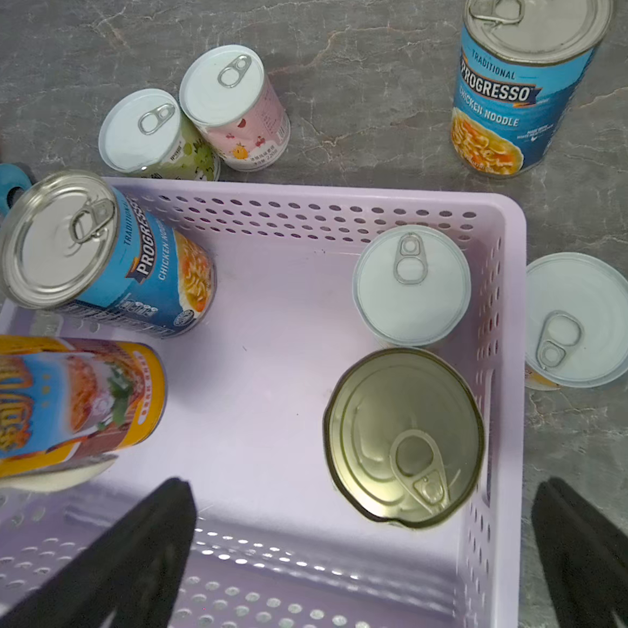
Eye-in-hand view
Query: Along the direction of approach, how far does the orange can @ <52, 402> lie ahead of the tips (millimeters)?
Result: Approximately 75 mm.
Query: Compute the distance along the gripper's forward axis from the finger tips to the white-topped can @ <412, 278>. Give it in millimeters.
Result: Approximately 147 mm.
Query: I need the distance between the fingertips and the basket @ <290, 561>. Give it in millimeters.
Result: Approximately 210 mm.
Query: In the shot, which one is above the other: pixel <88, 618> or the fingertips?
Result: The fingertips.
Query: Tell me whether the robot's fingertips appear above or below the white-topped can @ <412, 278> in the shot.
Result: Below.
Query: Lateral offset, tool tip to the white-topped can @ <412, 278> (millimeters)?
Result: Right 33 mm.
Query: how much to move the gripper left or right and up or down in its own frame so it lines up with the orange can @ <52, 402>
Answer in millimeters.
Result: Left 152 mm, down 36 mm.
